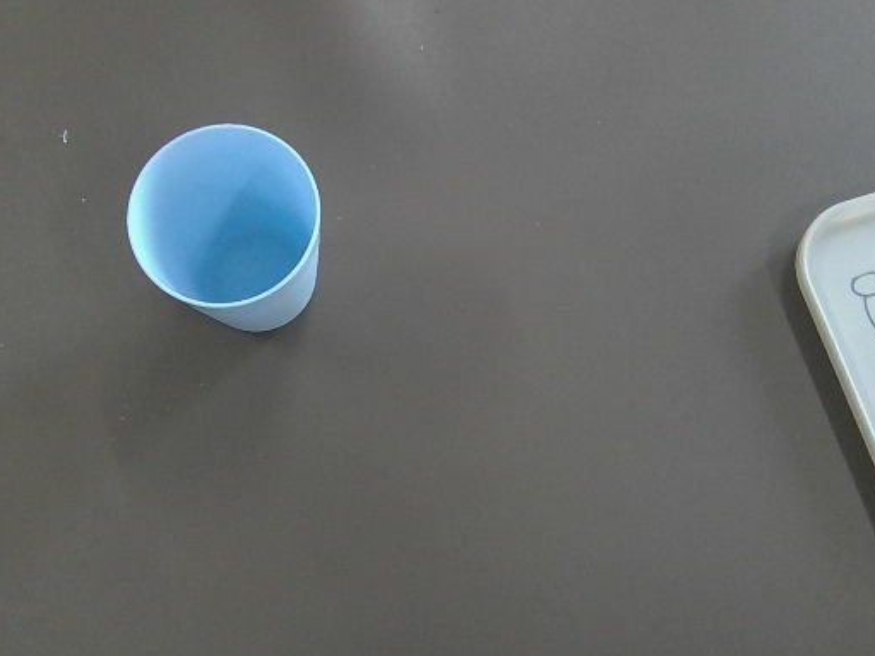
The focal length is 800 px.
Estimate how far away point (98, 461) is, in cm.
37.9
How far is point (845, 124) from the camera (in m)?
0.418
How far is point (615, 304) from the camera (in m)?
0.397
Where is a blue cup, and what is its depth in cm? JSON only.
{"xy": [225, 208], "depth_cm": 37.5}
